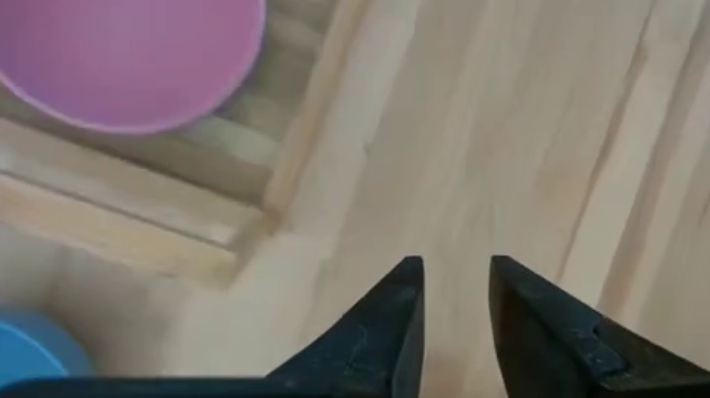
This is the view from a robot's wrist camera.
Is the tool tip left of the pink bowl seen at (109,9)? No.
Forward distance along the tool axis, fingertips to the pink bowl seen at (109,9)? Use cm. In the pointing direction, the distance still to close between the jaws and the pink bowl seen at (109,9) is 21 cm.
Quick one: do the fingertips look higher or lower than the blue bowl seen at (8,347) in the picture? The fingertips are higher in the picture.
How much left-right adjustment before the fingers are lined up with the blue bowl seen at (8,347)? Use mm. The left-right offset of the blue bowl seen at (8,347) with respect to the end effector is 286 mm left.
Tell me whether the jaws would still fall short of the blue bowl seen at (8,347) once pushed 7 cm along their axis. Yes.
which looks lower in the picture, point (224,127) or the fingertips In the picture, the fingertips appear lower than point (224,127).
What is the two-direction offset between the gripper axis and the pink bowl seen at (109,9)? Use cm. Aligning the claw with the pink bowl seen at (109,9) in the end effector's frame takes 20 cm left and 6 cm up.
